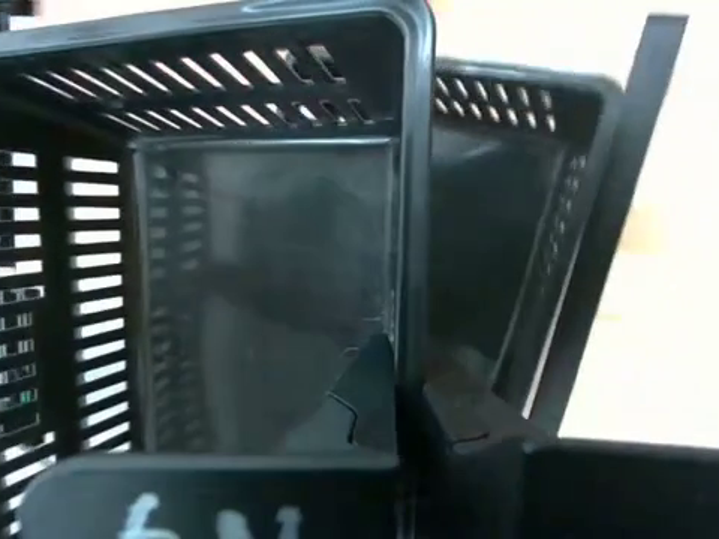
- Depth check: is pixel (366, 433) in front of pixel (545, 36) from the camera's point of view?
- Yep
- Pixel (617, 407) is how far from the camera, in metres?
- 0.332 m.
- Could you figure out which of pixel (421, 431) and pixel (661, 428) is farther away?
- Farther: pixel (661, 428)
